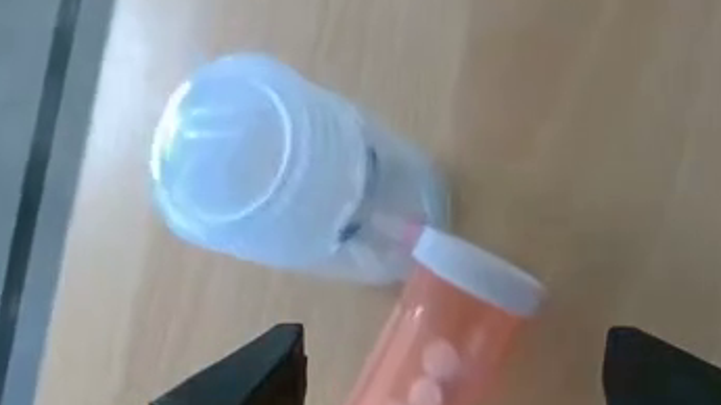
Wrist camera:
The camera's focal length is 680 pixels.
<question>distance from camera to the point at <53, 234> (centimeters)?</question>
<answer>about 165.0 centimeters</answer>
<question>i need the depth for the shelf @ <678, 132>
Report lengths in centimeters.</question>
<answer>about 13.3 centimeters</answer>
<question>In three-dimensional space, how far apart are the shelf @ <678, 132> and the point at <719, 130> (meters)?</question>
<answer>about 0.008 meters</answer>
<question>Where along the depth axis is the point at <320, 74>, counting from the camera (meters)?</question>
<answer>about 0.175 meters</answer>
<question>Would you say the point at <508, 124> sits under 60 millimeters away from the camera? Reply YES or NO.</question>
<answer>NO</answer>
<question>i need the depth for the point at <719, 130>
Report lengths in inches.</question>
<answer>about 5.1 inches</answer>
